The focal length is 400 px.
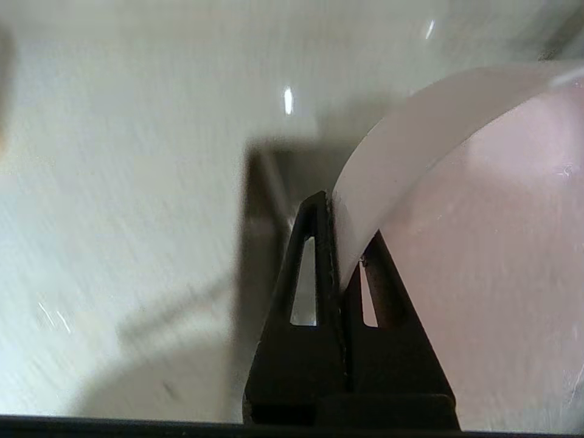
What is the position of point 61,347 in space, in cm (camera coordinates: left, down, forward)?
(17.4, 9.7, 29.4)

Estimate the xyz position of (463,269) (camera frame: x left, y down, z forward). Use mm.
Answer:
(-70, 21, 161)

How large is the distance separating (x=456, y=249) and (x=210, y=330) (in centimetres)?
19.8

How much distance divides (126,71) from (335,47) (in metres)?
0.198

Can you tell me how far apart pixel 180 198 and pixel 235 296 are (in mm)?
95

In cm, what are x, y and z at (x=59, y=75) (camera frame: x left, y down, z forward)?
(22.1, -13.6, 37.1)

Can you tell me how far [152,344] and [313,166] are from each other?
0.193 meters

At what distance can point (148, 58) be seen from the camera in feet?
1.233

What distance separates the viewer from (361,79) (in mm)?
361

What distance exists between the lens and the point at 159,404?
279mm

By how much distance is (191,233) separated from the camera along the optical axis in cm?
31.8

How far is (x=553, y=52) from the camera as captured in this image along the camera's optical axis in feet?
1.134

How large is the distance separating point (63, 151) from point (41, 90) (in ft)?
0.234

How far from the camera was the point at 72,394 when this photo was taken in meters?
0.283

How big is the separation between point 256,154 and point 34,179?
0.193 metres

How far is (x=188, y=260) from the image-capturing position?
0.311 metres

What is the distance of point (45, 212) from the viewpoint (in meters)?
0.328

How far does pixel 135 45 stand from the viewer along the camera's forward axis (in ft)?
1.231
